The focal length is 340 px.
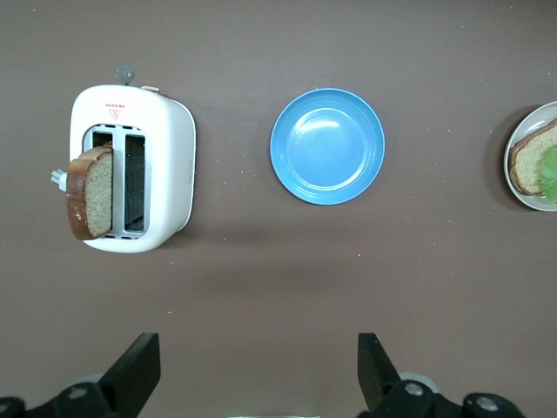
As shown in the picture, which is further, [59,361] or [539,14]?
[59,361]

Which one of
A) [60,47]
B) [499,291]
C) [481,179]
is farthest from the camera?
[499,291]

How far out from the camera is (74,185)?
0.364 metres

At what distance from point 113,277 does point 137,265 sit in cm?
5.2

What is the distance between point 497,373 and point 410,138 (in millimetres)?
534

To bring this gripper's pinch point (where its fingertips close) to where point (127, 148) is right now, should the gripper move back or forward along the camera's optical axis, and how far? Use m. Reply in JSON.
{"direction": "forward", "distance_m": 0.281}

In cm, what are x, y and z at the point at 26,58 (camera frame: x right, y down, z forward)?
(-42.4, -25.6, 55.7)

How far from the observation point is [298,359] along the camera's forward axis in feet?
2.242

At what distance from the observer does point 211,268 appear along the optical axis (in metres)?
0.639

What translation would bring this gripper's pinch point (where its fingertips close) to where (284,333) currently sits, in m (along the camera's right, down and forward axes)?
(0.016, 0.179, 0.507)

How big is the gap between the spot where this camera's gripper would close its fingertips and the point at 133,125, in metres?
0.365

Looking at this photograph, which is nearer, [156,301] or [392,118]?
[392,118]

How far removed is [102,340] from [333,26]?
28.52 inches

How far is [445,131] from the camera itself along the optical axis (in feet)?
2.004

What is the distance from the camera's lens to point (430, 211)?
0.638 meters

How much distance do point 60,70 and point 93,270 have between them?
1.166ft

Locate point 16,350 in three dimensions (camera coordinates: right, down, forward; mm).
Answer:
(-516, 269, 653)

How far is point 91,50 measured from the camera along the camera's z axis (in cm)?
55.9

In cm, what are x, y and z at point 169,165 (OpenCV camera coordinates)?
(-15.0, -6.4, 45.0)

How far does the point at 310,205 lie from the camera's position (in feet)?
2.051

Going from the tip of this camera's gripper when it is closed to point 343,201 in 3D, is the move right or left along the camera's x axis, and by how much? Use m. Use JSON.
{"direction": "right", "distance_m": 0.120}

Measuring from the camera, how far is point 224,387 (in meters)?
0.689

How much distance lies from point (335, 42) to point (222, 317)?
54.5 centimetres

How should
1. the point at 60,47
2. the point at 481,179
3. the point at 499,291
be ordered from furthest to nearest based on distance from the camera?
1. the point at 499,291
2. the point at 481,179
3. the point at 60,47

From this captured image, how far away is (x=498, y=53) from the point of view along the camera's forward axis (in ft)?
1.932

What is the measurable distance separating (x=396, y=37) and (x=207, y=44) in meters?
0.323

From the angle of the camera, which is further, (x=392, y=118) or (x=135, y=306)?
(x=135, y=306)
